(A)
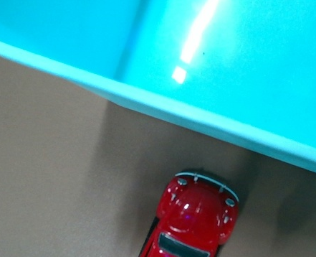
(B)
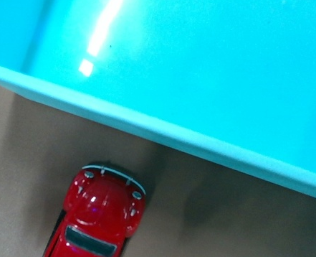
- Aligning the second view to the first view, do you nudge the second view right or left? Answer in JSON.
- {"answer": "right"}
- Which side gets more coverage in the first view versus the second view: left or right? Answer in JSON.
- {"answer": "left"}
